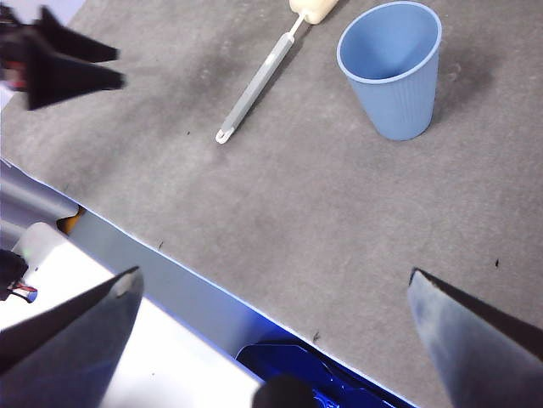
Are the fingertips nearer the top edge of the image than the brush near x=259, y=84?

no

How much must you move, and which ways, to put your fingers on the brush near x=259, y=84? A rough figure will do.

2 cm to the left / 4 cm up / 39 cm forward

